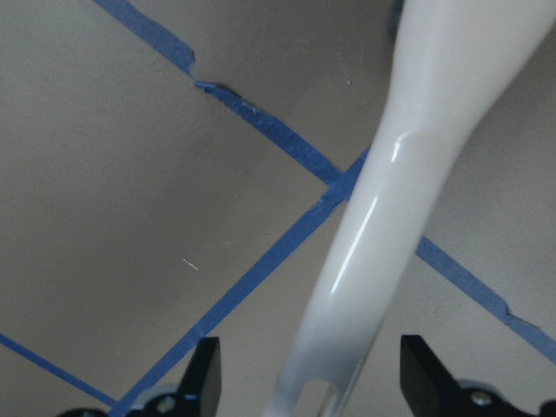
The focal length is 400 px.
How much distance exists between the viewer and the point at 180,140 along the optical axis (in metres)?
0.18

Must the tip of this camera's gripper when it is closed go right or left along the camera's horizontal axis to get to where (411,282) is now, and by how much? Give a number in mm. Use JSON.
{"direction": "right", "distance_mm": 53}

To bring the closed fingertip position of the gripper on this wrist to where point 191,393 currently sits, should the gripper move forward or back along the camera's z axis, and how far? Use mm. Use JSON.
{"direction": "back", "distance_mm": 47}

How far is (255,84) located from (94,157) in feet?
0.29

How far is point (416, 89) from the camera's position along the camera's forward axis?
0.11 m

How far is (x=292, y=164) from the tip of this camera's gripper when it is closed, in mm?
82

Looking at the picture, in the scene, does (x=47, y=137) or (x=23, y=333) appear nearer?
(x=47, y=137)

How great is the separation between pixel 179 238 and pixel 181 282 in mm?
30

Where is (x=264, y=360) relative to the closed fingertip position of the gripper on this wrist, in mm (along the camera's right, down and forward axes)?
(-22, 34, 84)

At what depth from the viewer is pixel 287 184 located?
0.610 ft

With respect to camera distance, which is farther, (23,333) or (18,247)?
(23,333)

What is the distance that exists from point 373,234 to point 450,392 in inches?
1.94

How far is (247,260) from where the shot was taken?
21.0 centimetres

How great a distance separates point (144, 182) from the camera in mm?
197

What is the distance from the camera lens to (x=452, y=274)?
19.6 centimetres

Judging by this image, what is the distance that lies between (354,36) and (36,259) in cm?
21.1

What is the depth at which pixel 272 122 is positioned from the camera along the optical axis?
6.80 inches

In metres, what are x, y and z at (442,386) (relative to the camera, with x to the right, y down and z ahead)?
(0.046, 0.052, 0.115)

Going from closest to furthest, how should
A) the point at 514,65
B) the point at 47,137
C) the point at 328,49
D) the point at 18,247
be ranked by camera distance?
the point at 514,65 < the point at 328,49 < the point at 47,137 < the point at 18,247

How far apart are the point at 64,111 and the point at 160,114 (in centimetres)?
4.7

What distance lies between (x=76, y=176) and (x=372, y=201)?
15.8 cm

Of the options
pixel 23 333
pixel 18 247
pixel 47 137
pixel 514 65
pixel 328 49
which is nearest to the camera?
pixel 514 65

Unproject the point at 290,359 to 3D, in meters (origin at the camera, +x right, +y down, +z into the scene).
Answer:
(0.003, 0.055, 0.143)

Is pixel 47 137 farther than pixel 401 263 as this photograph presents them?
Yes

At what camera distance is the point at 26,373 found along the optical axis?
286mm

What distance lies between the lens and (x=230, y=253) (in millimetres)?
209

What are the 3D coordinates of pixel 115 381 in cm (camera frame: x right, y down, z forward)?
(-11.6, 12.1, 27.6)
